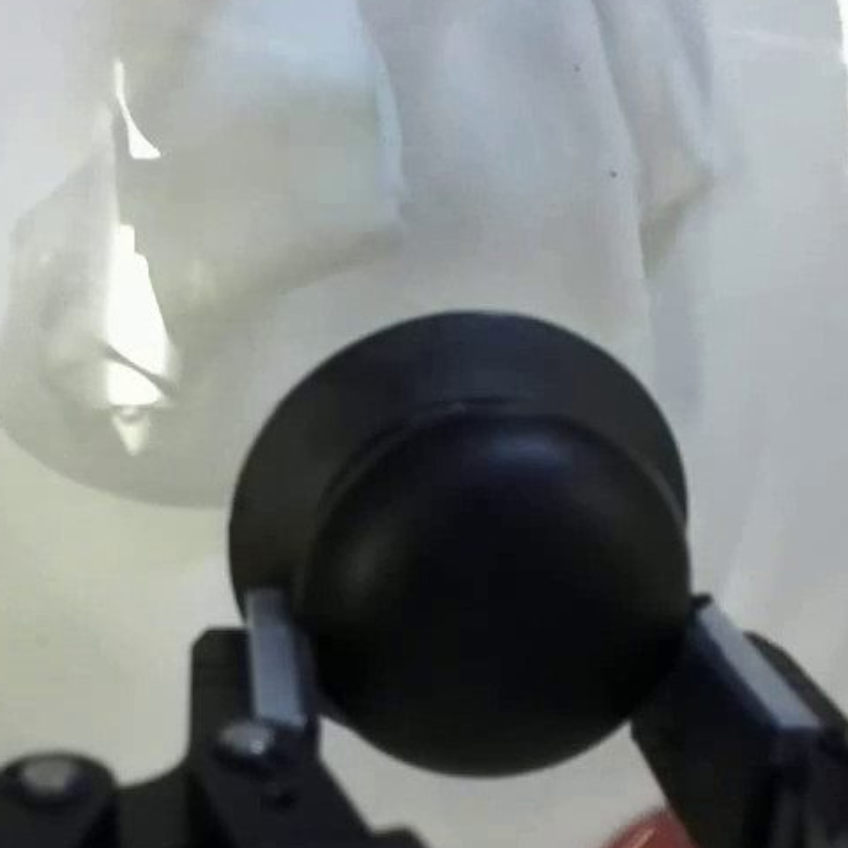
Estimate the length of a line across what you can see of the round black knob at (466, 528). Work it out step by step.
True span ≈ 5.8 cm
Edge pixels: (337, 354), (616, 728)
Span in pixels = √((616 - 337)² + (728 - 354)²) = 467 px
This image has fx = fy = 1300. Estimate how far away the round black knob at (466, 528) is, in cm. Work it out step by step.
Depth = focal length · true span / span in pixels = 1300 · 5.8 / 467 = 16.1 cm
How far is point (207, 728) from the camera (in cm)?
13.8
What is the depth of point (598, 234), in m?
0.32
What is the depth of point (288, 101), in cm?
31.2
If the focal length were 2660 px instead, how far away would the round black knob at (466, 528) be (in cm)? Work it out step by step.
Depth = focal length · true span / span in pixels = 2660 · 5.8 / 467 = 33.0 cm
